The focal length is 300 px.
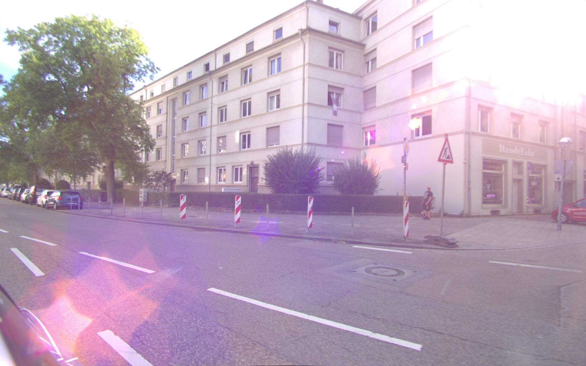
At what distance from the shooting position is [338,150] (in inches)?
960

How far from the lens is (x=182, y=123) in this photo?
1435 inches

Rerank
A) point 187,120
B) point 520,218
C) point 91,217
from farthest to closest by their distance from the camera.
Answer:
point 187,120 → point 520,218 → point 91,217

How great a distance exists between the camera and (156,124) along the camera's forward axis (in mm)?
41046

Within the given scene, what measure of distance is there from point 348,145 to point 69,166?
33.5 meters

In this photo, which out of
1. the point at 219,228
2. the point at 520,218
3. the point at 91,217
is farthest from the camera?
the point at 520,218

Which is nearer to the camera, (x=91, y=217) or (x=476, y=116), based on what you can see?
(x=91, y=217)

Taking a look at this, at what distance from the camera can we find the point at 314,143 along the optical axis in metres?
23.5

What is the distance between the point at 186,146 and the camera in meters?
35.8

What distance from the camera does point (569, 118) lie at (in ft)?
77.5

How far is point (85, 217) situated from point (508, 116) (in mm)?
26119

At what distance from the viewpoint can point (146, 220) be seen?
14.7 meters

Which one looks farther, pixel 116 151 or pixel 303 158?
pixel 116 151

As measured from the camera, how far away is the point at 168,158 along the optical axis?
127 feet

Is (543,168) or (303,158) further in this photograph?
(543,168)

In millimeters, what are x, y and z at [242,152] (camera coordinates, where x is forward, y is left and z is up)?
(28179, 4227, 2625)

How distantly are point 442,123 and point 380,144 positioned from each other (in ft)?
17.3

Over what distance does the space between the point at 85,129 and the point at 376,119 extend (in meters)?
23.8

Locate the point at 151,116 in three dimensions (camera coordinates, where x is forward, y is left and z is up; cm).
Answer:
(4211, 1891, 873)

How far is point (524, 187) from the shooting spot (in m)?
20.2

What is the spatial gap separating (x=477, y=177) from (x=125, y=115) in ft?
86.6

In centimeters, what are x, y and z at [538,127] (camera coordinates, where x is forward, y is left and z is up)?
(2128, -1749, 372)

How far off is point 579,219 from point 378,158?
38.6ft
